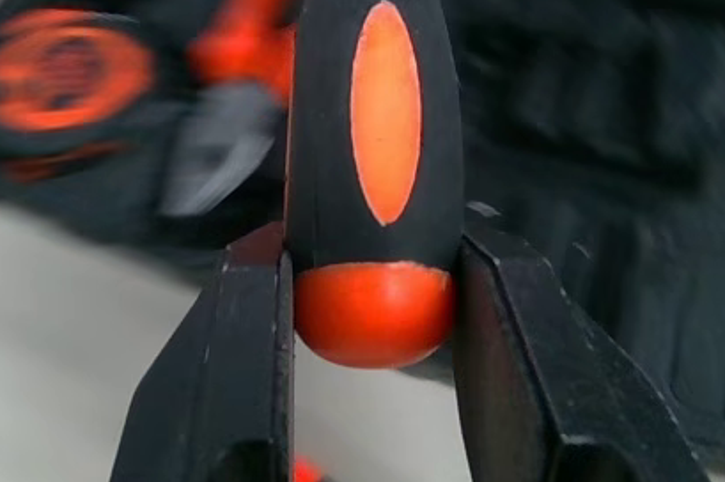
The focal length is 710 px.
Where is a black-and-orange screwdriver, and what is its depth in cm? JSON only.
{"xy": [374, 163], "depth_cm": 8.7}
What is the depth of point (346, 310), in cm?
8.4
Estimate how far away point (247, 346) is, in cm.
6.8
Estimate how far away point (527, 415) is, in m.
0.064
